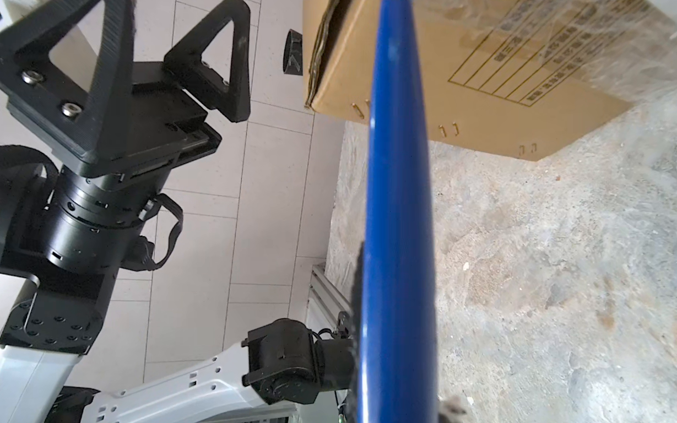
range to the spot at pixel column 236, row 267 = 30.3 in.
the spot at pixel column 548, row 19 camera depth = 5.5 in.
the spot at pixel column 37, row 379 to the spot at pixel column 236, row 267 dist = 16.9 in.
